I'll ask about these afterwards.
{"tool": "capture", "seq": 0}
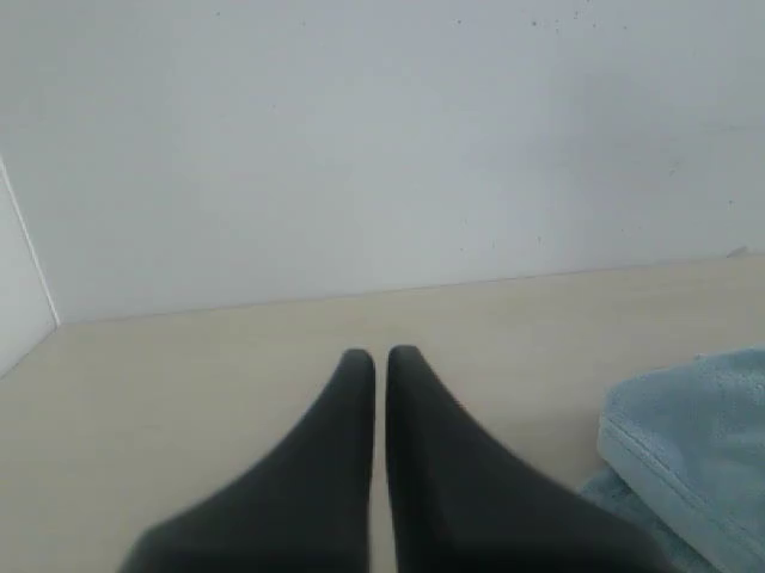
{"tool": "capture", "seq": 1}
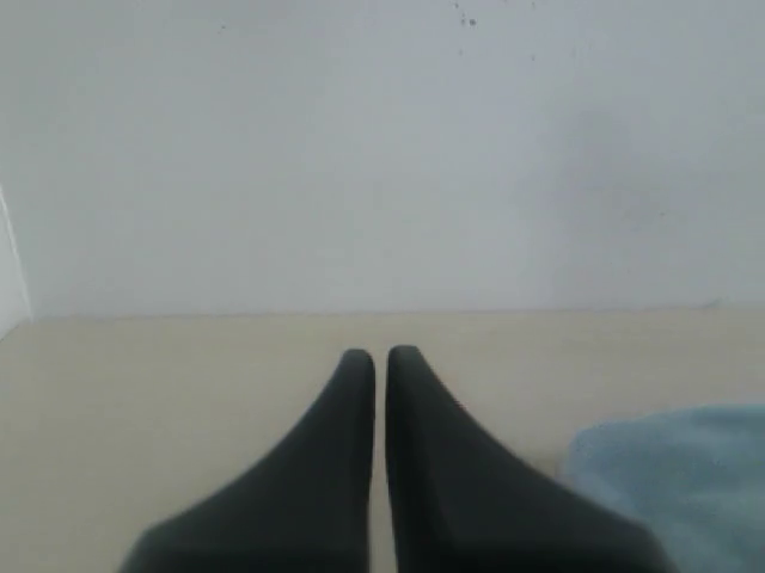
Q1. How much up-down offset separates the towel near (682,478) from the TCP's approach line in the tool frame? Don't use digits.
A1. Down twenty centimetres.

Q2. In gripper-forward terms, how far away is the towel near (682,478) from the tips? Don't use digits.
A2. Twenty-two centimetres.

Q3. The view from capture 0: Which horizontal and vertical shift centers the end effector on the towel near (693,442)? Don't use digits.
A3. Right twenty centimetres; down eighteen centimetres.

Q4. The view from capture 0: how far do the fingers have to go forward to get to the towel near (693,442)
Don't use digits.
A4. Twenty-two centimetres.

